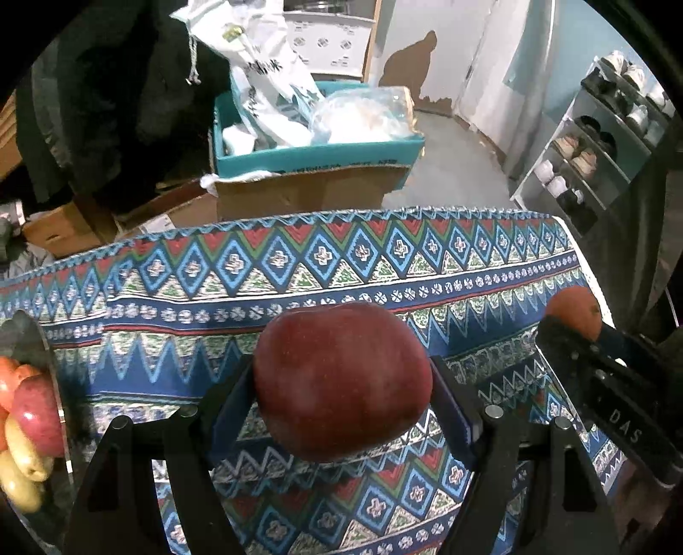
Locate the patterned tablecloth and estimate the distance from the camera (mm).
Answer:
(299,273), 209 mm

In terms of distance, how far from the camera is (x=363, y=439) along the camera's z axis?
0.08 meters

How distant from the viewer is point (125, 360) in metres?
0.13

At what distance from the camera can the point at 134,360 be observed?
0.14 m

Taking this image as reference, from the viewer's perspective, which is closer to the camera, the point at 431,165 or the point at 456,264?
the point at 456,264

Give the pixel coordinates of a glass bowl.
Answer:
(30, 342)

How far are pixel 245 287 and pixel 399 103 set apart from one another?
0.36 metres

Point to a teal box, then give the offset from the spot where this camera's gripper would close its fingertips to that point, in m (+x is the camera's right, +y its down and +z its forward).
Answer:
(316, 154), offset (-0.033, -0.229, 0.216)

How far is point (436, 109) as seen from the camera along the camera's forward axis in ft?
4.41

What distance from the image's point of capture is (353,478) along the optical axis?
0.15 meters

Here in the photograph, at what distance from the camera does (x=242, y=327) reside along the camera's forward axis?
184 millimetres

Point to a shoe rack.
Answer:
(598, 145)

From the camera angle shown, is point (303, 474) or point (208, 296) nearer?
point (303, 474)

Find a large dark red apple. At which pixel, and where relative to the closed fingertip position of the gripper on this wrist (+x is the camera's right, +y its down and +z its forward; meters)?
(342, 380), offset (0.001, -0.008, -0.057)

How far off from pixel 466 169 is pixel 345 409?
1.29 m

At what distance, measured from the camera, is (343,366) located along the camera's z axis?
75 mm

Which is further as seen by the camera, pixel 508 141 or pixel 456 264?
pixel 508 141

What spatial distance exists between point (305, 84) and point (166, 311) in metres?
0.48

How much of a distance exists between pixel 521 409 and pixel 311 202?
1.394ft

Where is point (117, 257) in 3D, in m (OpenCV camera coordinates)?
(-0.210, -0.028, 0.180)

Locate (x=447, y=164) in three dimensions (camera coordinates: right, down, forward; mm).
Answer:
(493, -567, 1035)

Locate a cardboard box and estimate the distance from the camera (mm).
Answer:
(307, 192), 409 mm

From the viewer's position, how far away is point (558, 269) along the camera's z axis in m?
0.27
